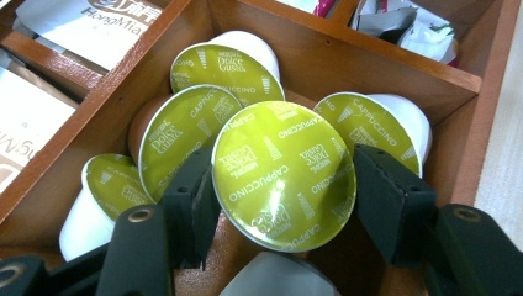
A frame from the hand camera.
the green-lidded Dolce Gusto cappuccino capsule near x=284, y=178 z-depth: 0.083 metres
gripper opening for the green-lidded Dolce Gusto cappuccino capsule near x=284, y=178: 0.049 metres
